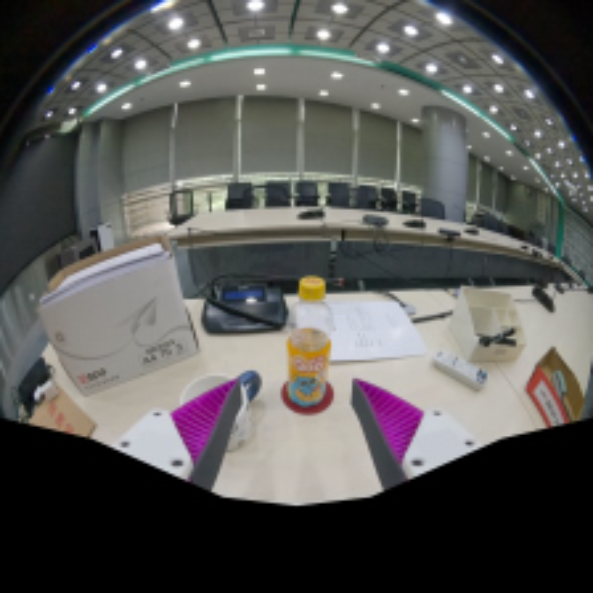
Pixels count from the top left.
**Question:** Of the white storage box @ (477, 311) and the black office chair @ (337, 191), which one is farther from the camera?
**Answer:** The black office chair is farther.

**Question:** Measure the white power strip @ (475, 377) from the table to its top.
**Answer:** It stands 2.6 centimeters high.

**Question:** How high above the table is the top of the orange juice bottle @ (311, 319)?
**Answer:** Its top is 21.5 centimeters up.

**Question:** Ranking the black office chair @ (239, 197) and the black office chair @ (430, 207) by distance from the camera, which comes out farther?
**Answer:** the black office chair @ (239, 197)

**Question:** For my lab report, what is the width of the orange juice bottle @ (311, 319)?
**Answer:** The orange juice bottle @ (311, 319): about 5.0 centimeters.

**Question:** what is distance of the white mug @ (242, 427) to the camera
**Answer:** It's roughly 26.5 centimeters from the lens.

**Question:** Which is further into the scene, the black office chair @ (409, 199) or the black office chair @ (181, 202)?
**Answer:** Looks like the black office chair @ (409, 199).

